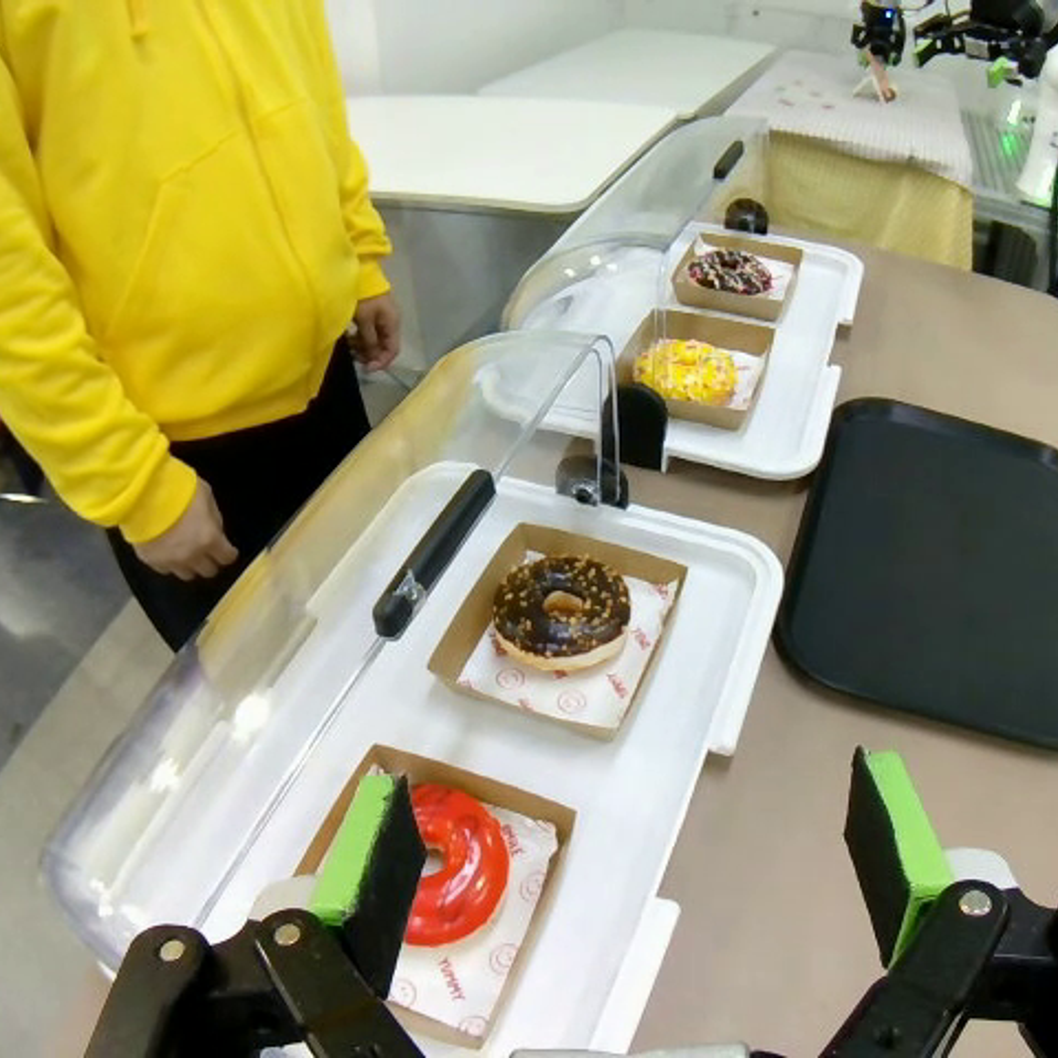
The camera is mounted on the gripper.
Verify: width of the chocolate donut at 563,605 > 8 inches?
no
